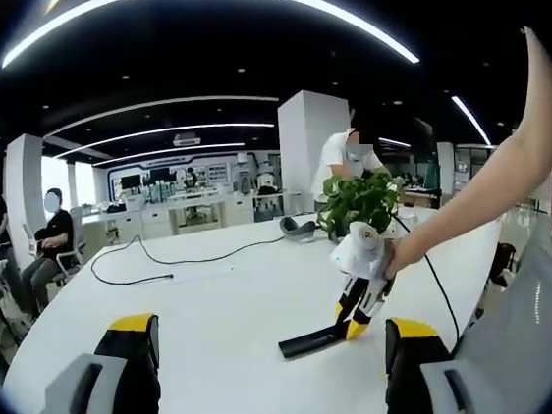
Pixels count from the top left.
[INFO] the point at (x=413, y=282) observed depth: 17.4 in
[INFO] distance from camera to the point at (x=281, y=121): 148.3 in
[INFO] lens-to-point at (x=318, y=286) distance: 19.6 in
